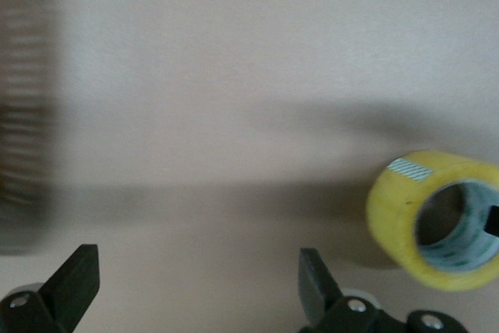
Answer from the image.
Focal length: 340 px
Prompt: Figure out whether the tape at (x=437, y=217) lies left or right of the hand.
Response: Right.

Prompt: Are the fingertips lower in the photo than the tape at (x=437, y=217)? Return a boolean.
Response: True.

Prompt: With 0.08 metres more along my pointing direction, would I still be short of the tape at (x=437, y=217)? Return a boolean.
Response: True

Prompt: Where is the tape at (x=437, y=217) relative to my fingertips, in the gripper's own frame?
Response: 0.215 metres to the right / 0.027 metres down / 0.153 metres forward.

